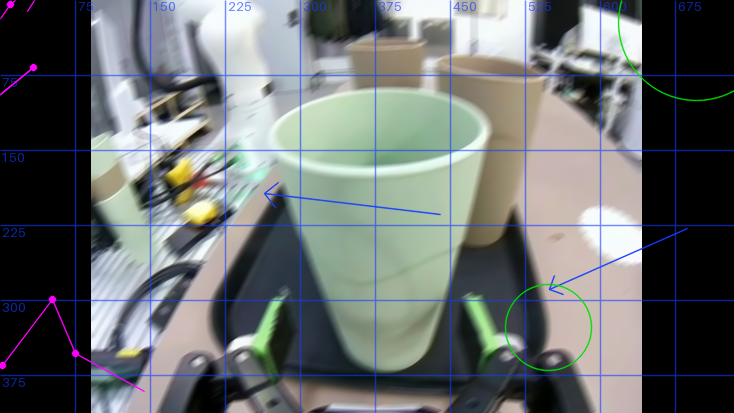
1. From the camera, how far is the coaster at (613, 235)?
roughly 272 mm
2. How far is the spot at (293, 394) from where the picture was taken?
roughly 185 mm
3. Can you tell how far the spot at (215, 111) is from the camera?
roughly 3593 mm
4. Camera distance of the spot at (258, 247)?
roughly 293 mm
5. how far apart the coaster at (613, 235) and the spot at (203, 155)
roughly 964 mm
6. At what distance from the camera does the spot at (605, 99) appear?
roughly 2087 mm
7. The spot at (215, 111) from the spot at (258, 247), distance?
roughly 4049 mm
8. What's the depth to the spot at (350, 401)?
roughly 180 mm
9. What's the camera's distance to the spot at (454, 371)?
roughly 188 mm
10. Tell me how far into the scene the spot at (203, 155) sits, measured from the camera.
roughly 828 mm
